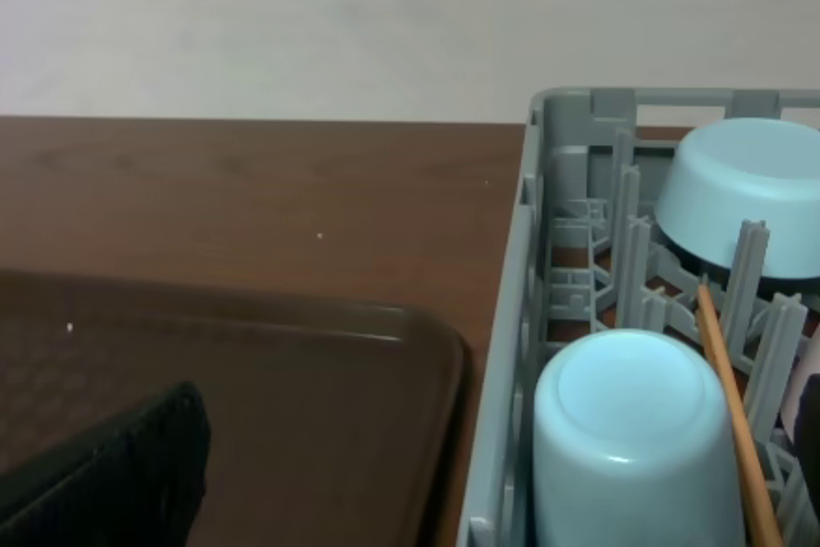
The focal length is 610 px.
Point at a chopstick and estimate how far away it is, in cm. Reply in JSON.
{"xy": [757, 501], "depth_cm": 23.1}
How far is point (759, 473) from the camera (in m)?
0.24
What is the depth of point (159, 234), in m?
0.45
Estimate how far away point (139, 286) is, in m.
0.39
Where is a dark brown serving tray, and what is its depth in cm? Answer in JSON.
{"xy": [34, 351], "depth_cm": 34.6}
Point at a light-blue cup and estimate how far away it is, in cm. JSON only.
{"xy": [636, 465], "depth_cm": 15.8}
